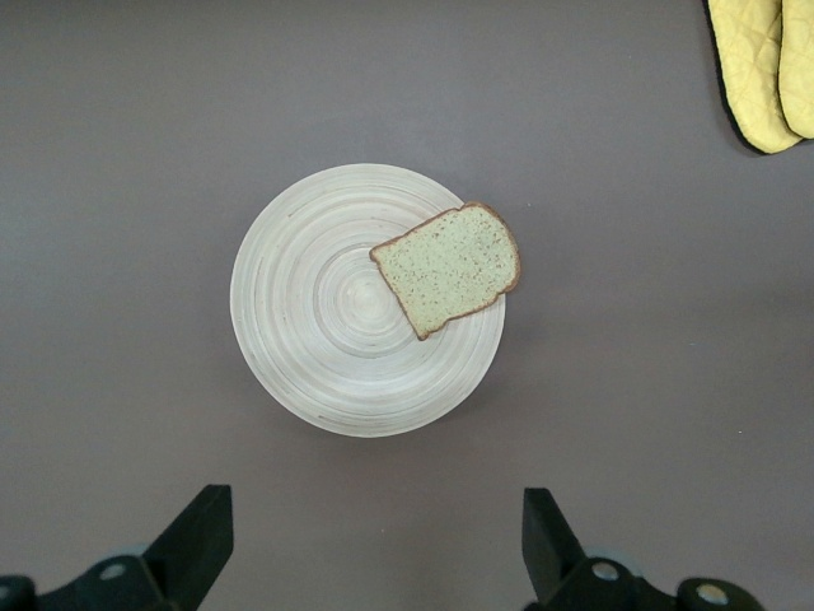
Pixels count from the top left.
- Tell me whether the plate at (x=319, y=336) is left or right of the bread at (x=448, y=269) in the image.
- Left
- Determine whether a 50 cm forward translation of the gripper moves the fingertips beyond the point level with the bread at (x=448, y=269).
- Yes
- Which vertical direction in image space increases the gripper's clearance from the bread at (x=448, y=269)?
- Down
